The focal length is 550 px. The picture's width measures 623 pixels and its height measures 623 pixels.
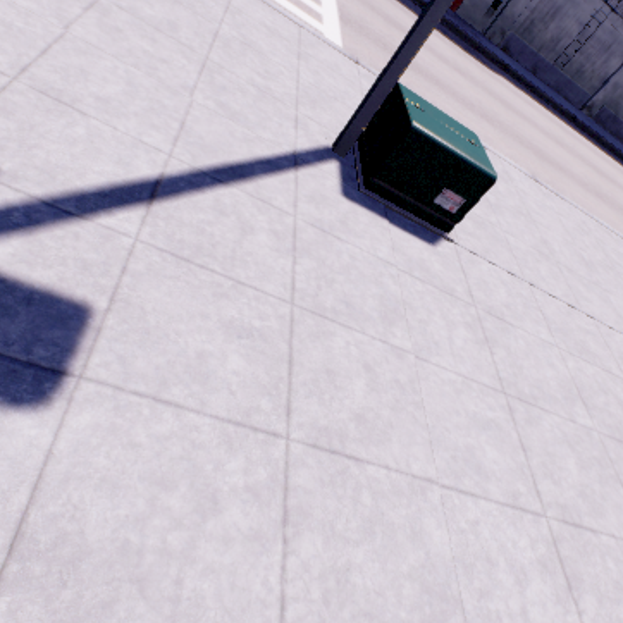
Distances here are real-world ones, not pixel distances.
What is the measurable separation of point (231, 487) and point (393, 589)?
111 centimetres

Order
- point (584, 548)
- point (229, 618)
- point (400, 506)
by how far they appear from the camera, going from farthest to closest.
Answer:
1. point (584, 548)
2. point (400, 506)
3. point (229, 618)

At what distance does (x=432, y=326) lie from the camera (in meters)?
5.43

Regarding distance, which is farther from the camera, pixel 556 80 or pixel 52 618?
pixel 556 80

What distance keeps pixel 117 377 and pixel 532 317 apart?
5.39 meters

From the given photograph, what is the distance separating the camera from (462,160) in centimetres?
635

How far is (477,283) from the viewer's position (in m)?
6.69

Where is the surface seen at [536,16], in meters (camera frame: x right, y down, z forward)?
(12.21, -16.04, 27.78)

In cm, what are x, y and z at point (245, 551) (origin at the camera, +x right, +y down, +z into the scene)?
(-32, 122, 296)

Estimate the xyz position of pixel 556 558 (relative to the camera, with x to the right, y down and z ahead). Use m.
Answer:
(1.89, 1.88, 4.15)

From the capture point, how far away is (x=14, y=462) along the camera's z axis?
2.70m

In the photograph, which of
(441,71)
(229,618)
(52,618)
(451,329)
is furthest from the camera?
(441,71)

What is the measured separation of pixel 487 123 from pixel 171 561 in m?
14.8

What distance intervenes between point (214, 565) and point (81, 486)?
0.74m

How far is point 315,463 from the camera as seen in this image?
3.55m

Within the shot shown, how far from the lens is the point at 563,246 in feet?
32.0

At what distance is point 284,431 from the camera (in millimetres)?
3597

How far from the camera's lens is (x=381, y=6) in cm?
1785

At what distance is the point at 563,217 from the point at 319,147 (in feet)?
22.8

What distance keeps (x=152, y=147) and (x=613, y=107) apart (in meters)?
34.8

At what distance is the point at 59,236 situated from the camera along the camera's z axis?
12.1ft

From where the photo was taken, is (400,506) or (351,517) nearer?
(351,517)

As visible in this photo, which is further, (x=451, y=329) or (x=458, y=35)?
(x=458, y=35)
